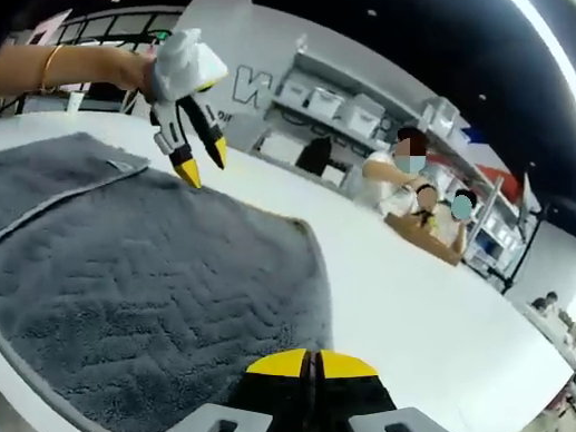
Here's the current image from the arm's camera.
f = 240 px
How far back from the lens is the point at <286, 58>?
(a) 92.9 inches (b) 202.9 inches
a
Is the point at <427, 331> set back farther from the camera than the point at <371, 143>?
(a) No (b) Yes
a
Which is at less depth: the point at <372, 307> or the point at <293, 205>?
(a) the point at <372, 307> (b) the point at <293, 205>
a
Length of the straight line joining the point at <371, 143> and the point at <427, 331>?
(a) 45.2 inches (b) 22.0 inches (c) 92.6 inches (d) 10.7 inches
c
